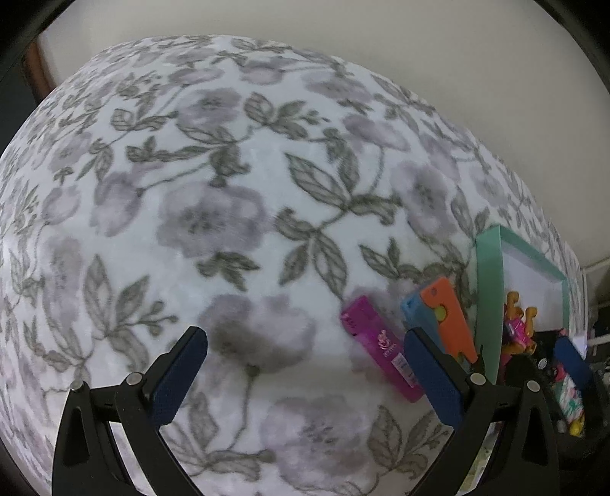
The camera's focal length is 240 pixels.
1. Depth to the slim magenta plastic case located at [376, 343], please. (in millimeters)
122 mm
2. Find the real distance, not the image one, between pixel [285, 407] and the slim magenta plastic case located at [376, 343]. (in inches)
2.5 in
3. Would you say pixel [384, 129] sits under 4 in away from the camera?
no
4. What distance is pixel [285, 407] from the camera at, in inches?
4.5 in
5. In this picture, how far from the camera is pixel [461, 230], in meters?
0.172 m
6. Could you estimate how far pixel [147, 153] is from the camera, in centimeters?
14.3 cm
